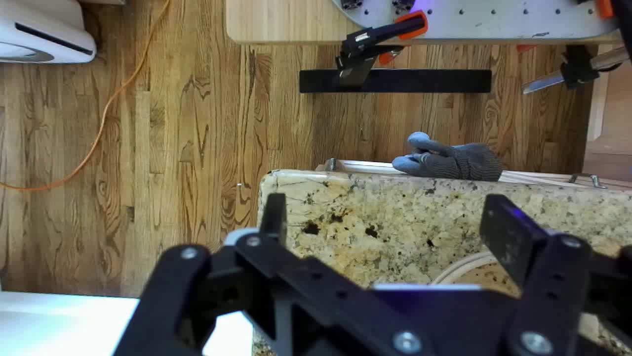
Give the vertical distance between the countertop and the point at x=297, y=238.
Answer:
0 millimeters
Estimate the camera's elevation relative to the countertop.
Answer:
471 millimeters
